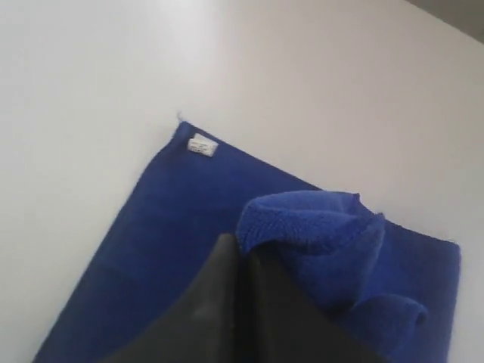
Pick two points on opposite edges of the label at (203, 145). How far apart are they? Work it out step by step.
Physical size ≈ 3.0 cm
Edge pixels: (189, 139), (215, 151)
Size in pixels = √((215 − 189)² + (151 − 139)²) = 29 px
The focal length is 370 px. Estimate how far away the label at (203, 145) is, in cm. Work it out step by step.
Depth = focal length × physical size / size in pixels = 370 × 3.0 / 29 = 38.3 cm
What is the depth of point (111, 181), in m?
0.37
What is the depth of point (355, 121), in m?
0.41
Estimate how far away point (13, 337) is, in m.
0.32
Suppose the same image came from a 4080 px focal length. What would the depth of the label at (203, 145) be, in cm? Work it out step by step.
Depth = focal length × physical size / size in pixels = 4080 × 3.0 / 29 = 422.1 cm
